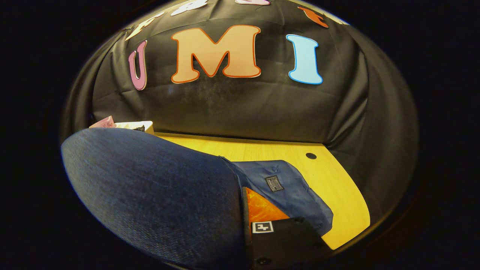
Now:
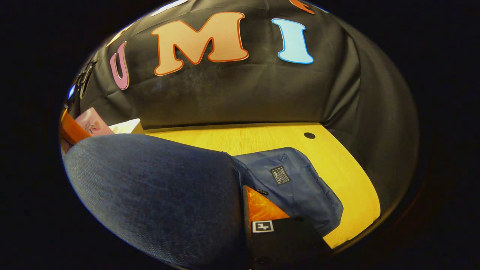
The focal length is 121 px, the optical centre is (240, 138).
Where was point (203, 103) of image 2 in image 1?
[214, 115]
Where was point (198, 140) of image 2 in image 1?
[204, 148]
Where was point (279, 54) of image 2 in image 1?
[290, 73]
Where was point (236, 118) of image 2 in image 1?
[242, 133]
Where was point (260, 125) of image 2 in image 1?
[265, 141]
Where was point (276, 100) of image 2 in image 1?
[282, 119]
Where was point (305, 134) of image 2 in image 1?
[307, 154]
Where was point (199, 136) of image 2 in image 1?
[206, 145]
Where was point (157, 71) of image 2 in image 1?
[174, 78]
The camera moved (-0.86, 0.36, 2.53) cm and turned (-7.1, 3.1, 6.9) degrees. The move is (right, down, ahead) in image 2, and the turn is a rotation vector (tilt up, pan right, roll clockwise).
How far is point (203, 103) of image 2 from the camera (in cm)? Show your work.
Match in image 1: (214, 115)
Lens distortion: too large to triangulate
Depth ~ 45.6 cm
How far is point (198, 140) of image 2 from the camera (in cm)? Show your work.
Match in image 1: (204, 148)
Lens distortion: small
Corrected for the turn = (204, 148) rotated by (7.1, -3.1, -6.9) degrees = (198, 138)
Shift in y = 138 - 140 = -2 px, too small to triangulate
Depth ~ 46.6 cm
